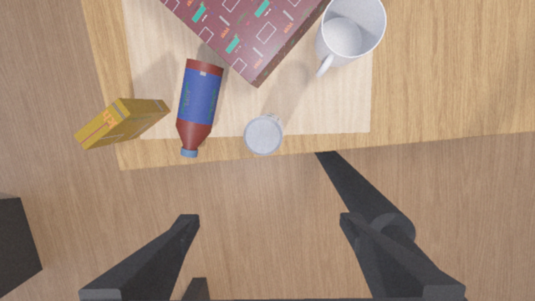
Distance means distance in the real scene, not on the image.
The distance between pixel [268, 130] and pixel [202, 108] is 140 mm.
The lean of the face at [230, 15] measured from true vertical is 90 degrees.
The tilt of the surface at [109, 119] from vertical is 90 degrees.
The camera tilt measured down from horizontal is 78 degrees.
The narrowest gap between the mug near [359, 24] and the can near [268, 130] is 88 mm.
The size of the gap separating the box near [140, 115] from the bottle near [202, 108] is 28 mm.
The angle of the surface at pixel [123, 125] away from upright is 1 degree.
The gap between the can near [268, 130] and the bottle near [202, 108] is 71 mm.
